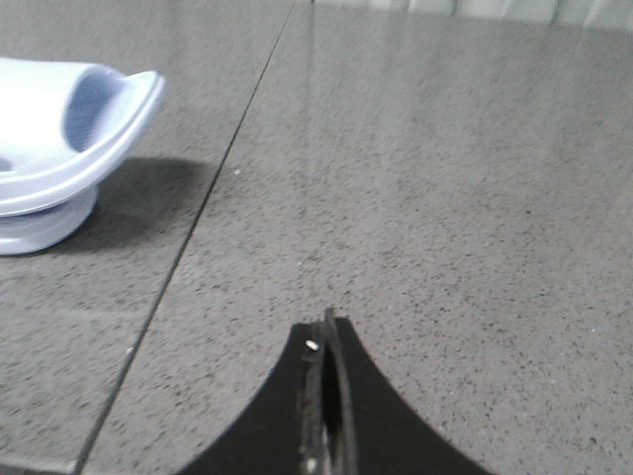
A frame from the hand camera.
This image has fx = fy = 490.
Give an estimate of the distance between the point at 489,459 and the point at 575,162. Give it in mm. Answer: 279 mm
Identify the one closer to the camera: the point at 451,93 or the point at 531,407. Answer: the point at 531,407
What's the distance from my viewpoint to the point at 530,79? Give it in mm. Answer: 519 mm
